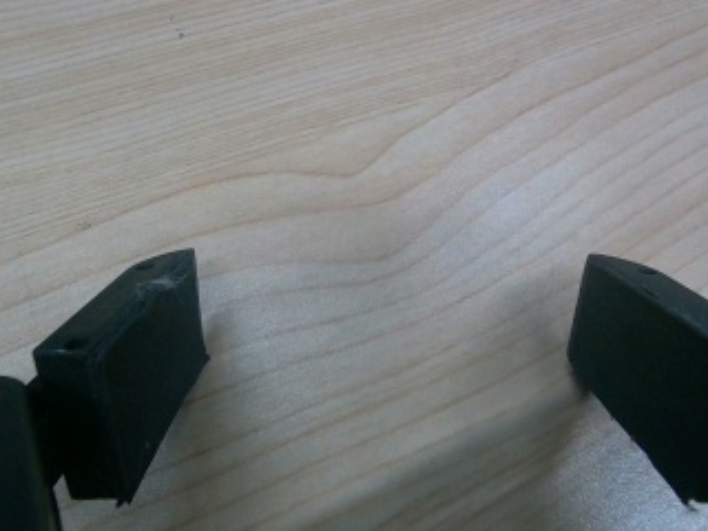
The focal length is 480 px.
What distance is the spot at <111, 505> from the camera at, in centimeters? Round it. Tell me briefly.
Measured from the camera, the spot at <111, 505> is 9 cm away.
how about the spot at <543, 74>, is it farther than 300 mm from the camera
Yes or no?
No.
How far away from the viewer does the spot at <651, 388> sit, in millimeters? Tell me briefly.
Seen from the camera, the spot at <651, 388> lies at a depth of 73 mm.
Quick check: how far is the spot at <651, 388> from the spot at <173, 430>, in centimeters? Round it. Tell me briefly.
The distance from the spot at <651, 388> to the spot at <173, 430> is 9 cm.
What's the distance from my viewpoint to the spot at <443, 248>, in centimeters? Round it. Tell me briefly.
The range from the camera to the spot at <443, 248> is 12 cm.
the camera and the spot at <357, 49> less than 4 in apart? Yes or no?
No.
